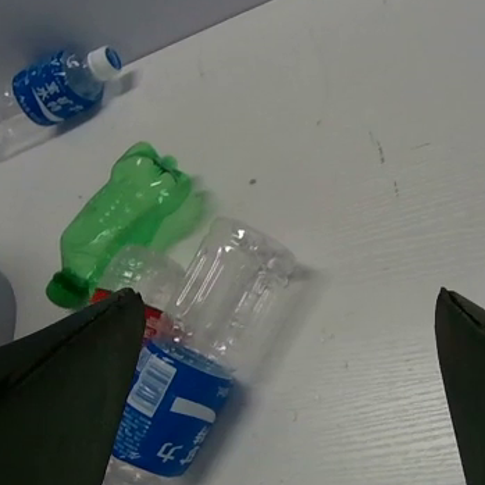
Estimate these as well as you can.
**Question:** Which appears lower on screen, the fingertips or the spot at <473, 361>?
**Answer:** the spot at <473, 361>

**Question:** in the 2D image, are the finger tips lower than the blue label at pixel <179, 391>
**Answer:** no

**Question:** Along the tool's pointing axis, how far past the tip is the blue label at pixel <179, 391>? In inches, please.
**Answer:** 2.2

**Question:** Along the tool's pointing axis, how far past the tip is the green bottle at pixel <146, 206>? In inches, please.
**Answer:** 8.6

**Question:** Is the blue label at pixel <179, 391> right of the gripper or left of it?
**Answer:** left

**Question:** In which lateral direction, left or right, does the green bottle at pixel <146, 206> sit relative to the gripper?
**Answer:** left

